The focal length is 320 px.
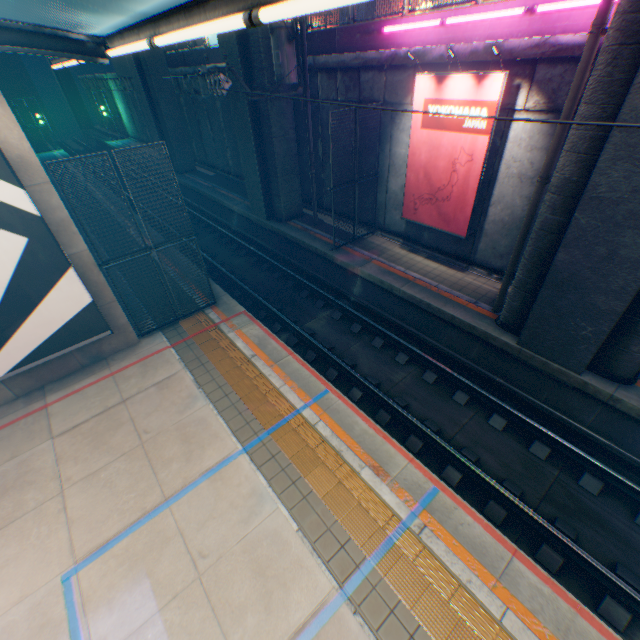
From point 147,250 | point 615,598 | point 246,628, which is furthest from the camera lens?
point 147,250

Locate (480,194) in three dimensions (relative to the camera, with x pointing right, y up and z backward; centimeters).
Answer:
(511, 400, -1020)

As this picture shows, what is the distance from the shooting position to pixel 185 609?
15.5 feet

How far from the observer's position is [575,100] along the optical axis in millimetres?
6285

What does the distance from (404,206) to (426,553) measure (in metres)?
10.5

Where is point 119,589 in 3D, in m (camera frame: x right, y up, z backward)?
(-3.10, -4.17, -4.95)

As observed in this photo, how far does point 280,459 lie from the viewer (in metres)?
6.45

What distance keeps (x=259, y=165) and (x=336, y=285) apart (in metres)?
6.83

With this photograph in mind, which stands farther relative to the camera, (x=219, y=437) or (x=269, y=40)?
(x=269, y=40)

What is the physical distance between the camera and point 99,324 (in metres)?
7.70

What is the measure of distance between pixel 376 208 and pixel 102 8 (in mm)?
32540

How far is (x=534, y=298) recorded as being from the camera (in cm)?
803

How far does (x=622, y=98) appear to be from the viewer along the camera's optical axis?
5.43 m

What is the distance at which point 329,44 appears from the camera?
12.4m

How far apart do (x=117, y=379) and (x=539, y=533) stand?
10.2 metres

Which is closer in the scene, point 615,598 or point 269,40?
point 615,598

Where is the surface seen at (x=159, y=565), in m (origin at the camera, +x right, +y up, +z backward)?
(-2.59, -3.96, -5.16)

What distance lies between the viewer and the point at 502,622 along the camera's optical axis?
14.6ft

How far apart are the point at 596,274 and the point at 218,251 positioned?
15.2 meters

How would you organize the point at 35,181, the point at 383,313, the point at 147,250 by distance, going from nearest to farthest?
1. the point at 35,181
2. the point at 147,250
3. the point at 383,313

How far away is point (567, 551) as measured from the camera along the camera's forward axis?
589cm

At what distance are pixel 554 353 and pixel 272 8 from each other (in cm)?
885
